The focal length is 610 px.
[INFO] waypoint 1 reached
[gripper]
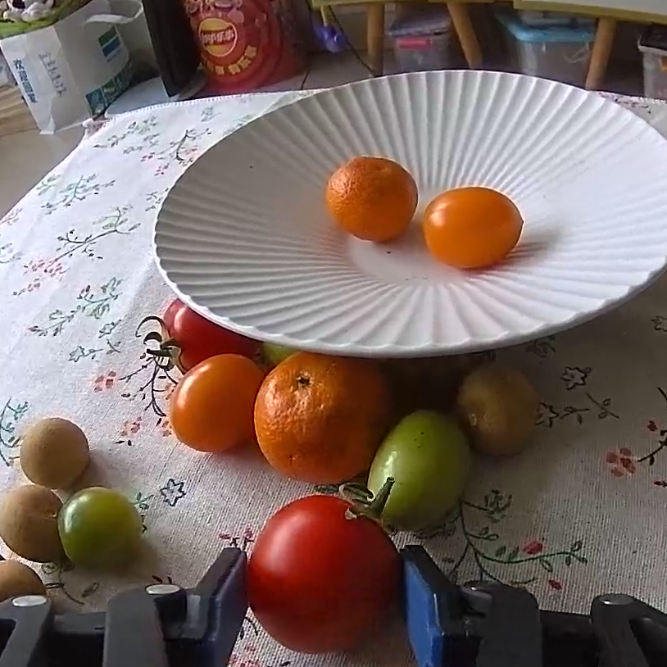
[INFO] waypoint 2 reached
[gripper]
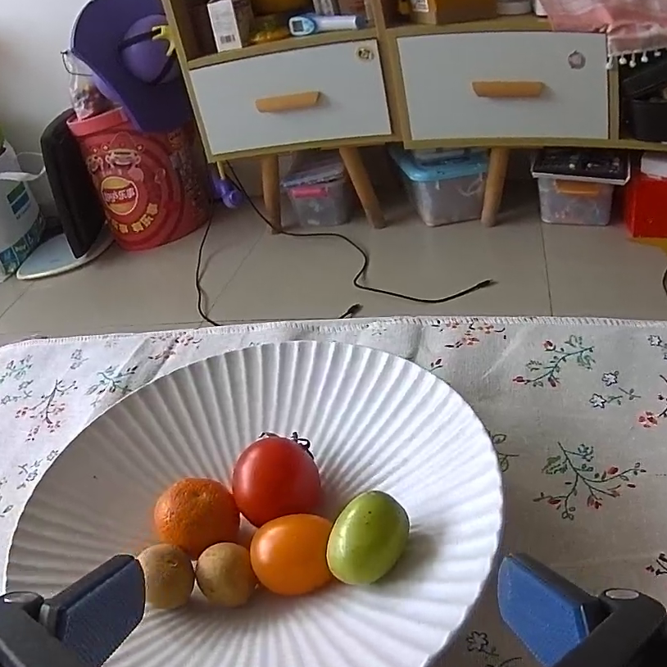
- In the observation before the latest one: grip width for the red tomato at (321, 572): 0.03 m.
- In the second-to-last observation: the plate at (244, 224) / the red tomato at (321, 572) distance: 0.17 m.
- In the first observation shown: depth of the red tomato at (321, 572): 0.12 m.
